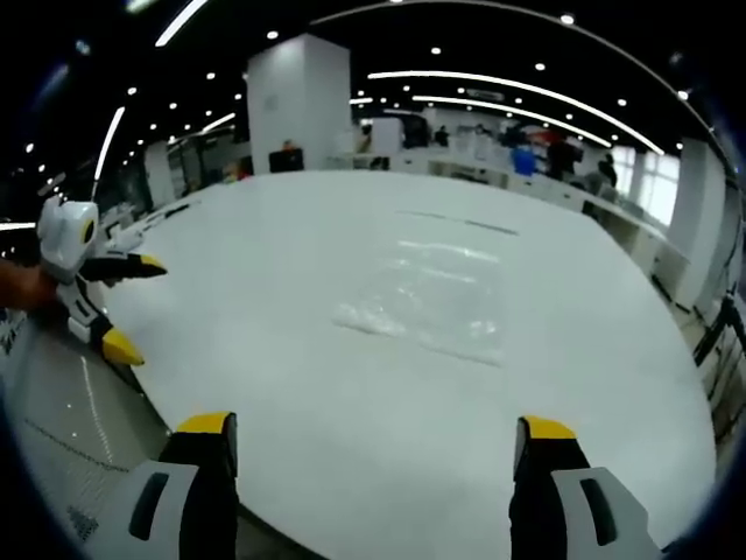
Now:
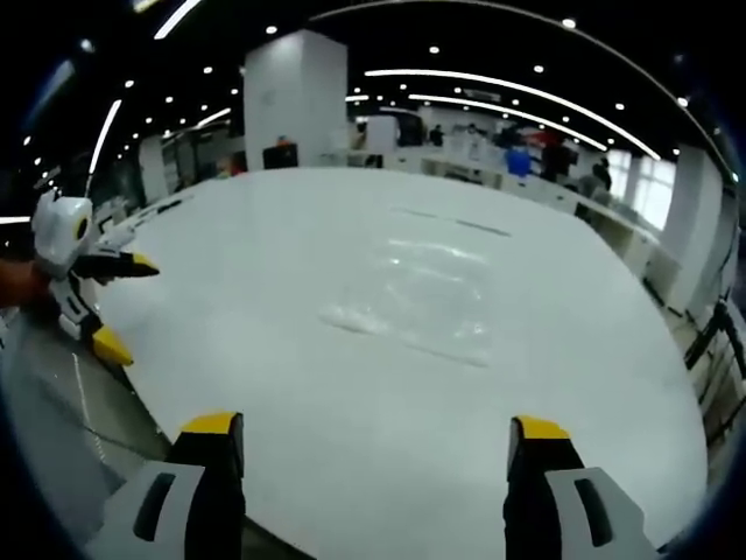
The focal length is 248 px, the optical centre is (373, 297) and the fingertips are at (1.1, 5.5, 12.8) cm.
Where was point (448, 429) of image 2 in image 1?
[457, 430]
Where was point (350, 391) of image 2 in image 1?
[361, 392]
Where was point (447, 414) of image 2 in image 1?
[457, 415]
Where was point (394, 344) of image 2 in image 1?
[406, 344]
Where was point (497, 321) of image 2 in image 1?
[507, 321]
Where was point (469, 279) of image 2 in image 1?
[479, 279]
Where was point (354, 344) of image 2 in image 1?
[365, 345]
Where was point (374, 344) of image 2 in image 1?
[385, 345]
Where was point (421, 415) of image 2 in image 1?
[431, 416]
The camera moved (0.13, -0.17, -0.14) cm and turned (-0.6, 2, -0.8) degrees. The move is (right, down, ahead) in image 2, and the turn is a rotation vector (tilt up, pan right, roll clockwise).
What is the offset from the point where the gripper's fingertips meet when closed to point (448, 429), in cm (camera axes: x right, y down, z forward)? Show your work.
Match in image 1: (457, 430)
Lens distortion: too large to triangulate
Depth ≈ 16.0 cm
Right of the camera ≈ 5.6 cm
Down from the camera ≈ 9.9 cm
Offset = (right, down, depth) − fingertips = (5.6, 9.9, 16.0) − (1.1, 5.5, 12.8) = (4.5, 4.4, 3.2) cm
Between the fingers? no
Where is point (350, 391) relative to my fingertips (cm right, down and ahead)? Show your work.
Match in image 1: (361, 392)
Lens distortion: small
Without the rotation = (361, 392) rotated by (0.6, -2, 0.8) degrees = (351, 389)
Parallax in y = 389 − 391 = -2 px, too small to triangulate
Depth ≈ 18.7 cm
Right of the camera ≈ -1.8 cm
Down from the camera ≈ 7.5 cm
Offset = (right, down, depth) − fingertips = (-1.8, 7.5, 18.7) − (1.1, 5.5, 12.8) = (-2.9, 2.0, 5.9) cm
Between the fingers? no
